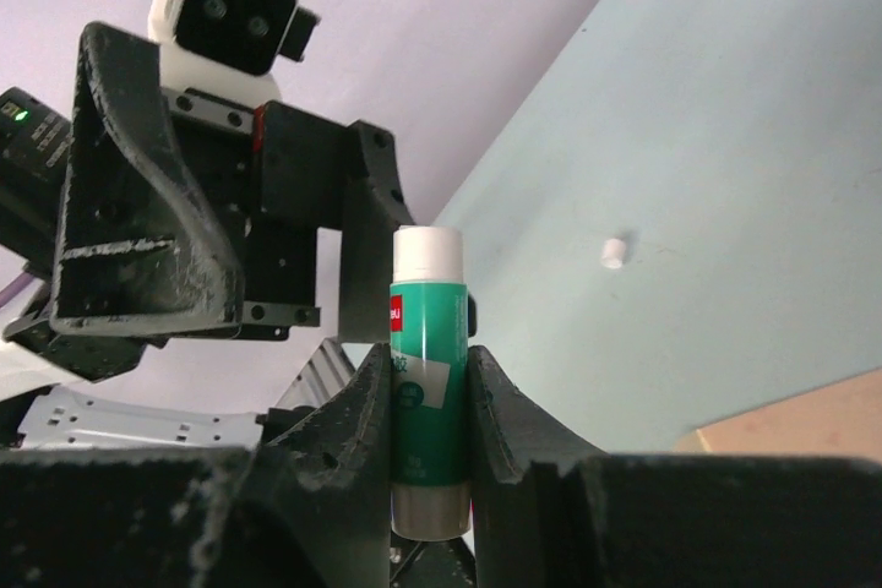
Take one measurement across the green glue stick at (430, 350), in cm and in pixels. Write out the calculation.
Physical span: about 7.1 cm
Edges: (430, 227), (430, 540)
Span in pixels = 540 - 227 = 313 px
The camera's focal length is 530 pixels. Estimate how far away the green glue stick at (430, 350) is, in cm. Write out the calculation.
Distance from the camera = focal length * physical span / span in pixels = 530 * 7.1 / 313 = 12.0 cm
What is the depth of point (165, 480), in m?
0.033
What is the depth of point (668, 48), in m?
0.592
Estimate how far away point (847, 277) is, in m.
0.346
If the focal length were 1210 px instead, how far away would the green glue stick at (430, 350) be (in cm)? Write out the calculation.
Distance from the camera = focal length * physical span / span in pixels = 1210 * 7.1 / 313 = 27.4 cm
